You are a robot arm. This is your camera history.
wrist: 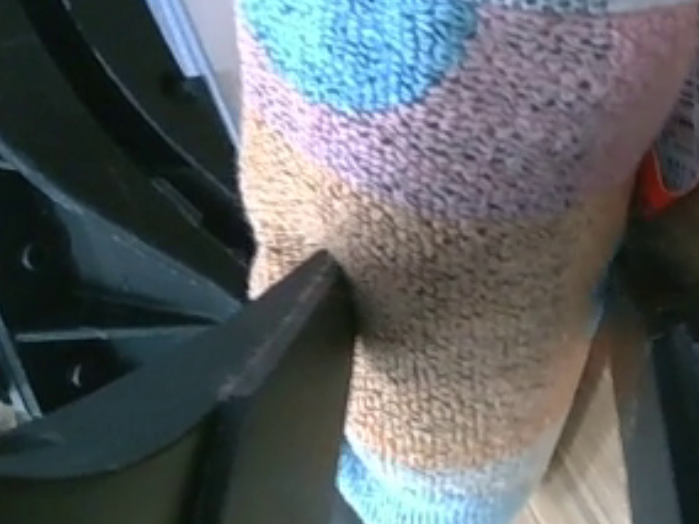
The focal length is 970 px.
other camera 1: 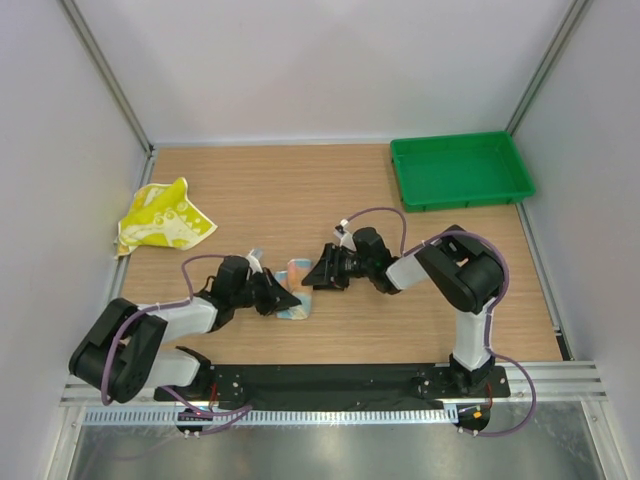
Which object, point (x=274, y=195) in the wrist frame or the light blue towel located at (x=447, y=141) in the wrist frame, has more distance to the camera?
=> point (x=274, y=195) in the wrist frame
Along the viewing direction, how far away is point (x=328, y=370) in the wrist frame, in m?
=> 0.130 metres
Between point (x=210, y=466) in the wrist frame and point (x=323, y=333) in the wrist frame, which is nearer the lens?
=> point (x=210, y=466) in the wrist frame
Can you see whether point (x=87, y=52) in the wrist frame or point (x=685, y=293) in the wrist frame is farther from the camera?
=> point (x=87, y=52) in the wrist frame
